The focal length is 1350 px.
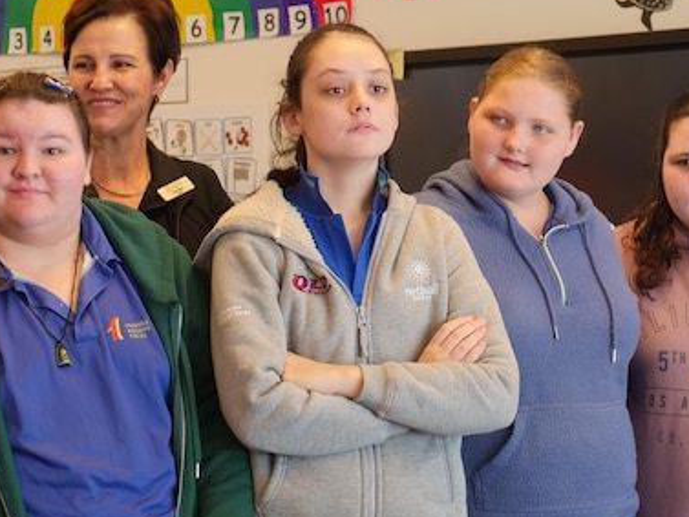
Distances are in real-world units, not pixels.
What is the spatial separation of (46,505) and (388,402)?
0.48 metres

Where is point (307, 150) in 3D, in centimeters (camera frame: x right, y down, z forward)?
(-6, -17, 212)

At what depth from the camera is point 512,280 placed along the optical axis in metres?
2.19

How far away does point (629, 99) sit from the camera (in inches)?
135

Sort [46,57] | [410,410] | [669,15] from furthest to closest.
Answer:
[46,57] > [669,15] > [410,410]

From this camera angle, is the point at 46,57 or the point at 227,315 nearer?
the point at 227,315

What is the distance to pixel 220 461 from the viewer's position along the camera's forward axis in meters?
1.95

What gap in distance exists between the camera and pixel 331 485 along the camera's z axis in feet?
6.29

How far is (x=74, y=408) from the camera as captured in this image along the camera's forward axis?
1828 mm

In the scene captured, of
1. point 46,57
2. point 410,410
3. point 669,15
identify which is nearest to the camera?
point 410,410

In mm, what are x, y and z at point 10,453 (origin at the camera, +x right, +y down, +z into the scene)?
(-442, 258, 1777)

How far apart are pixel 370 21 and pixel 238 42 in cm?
41

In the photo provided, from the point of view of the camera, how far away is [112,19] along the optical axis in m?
2.48

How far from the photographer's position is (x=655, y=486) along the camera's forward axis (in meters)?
2.27

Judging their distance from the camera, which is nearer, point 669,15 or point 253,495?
point 253,495

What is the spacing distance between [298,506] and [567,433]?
1.54 ft

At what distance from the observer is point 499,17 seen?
3608 millimetres

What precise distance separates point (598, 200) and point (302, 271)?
168 cm

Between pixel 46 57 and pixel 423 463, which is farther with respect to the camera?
pixel 46 57

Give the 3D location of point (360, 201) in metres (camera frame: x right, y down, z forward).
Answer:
(0.03, -0.09, 2.09)

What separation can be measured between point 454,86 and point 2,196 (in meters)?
1.92

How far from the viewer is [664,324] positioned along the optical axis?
2302 millimetres

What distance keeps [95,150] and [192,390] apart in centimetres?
70
